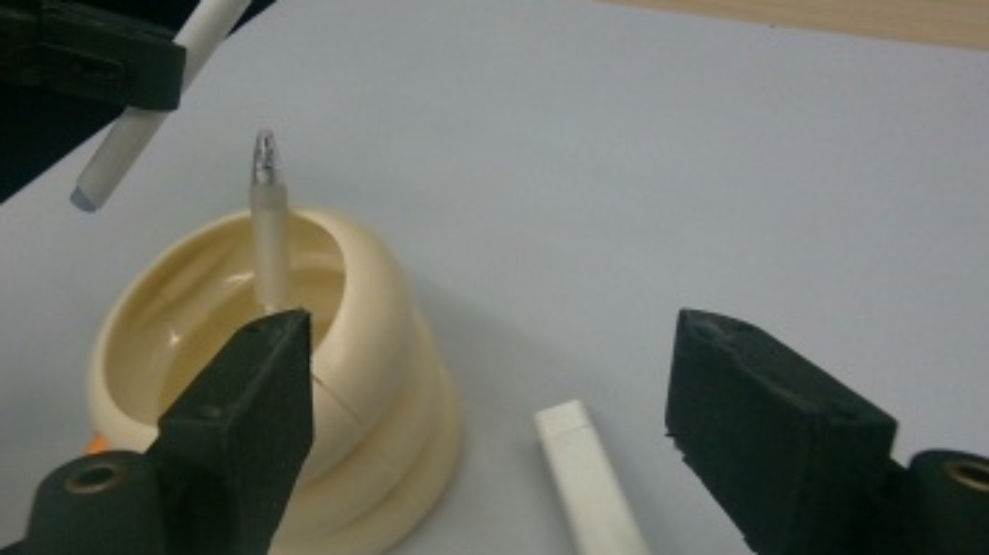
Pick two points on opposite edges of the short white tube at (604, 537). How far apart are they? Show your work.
True size ≈ 2.1 cm
Opposite edges: (577, 550), (639, 522)
Size in the image = √((639 - 577)² + (550 - 522)²) = 68 px
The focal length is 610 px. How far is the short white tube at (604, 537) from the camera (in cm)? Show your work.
Distance = focal length · true size / size in the image = 610 · 2.1 / 68 = 18.8 cm
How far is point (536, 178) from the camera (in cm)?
31.9
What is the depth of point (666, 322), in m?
0.25
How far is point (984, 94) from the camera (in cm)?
27.4
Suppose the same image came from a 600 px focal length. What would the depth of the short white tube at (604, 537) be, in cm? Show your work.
Distance = focal length · true size / size in the image = 600 · 2.1 / 68 = 18.5 cm
